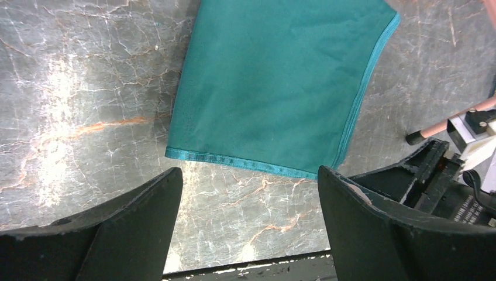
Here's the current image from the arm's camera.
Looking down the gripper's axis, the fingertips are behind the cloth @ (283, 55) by 16.5 cm.
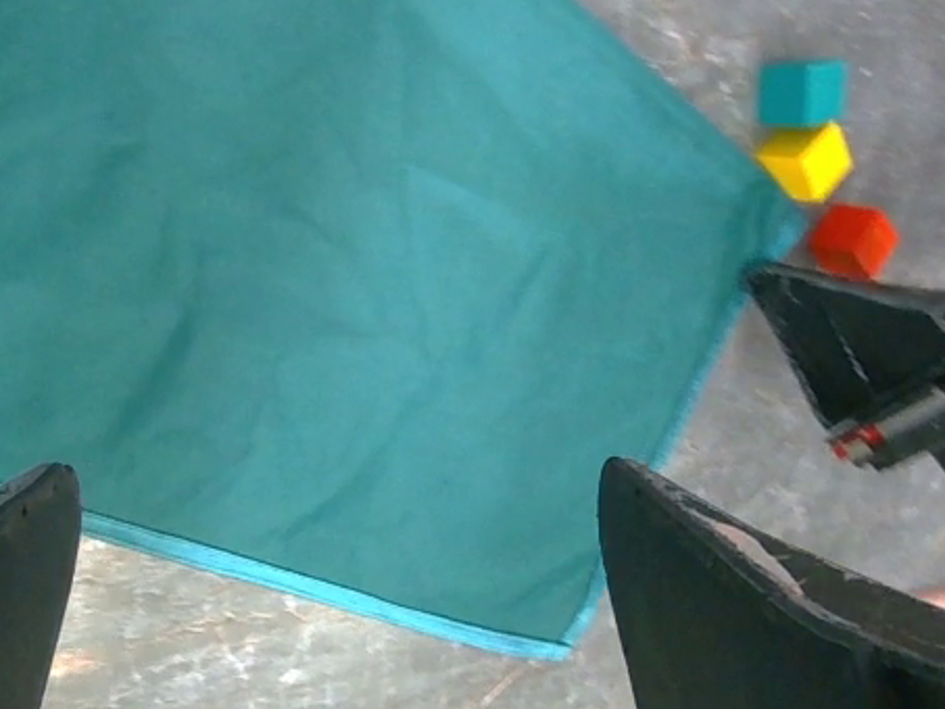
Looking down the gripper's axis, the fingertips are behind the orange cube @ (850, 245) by 23.0 cm.
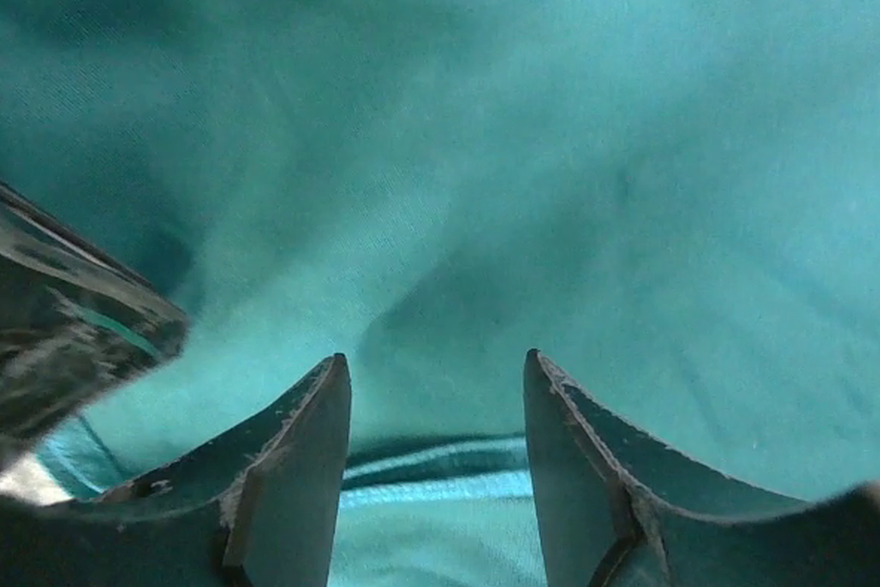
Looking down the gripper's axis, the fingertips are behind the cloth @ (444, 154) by 4.3 cm.
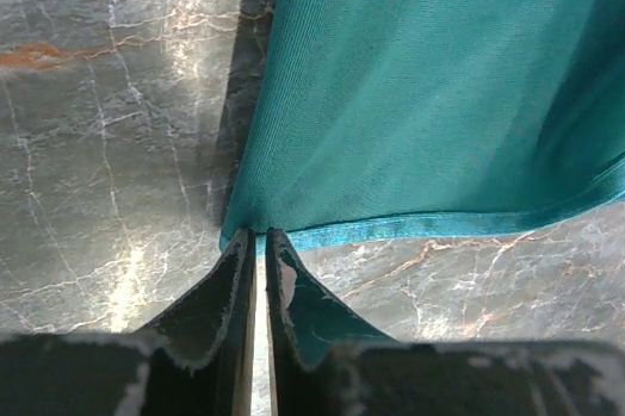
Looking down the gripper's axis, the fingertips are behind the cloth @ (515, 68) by 5.6 cm.
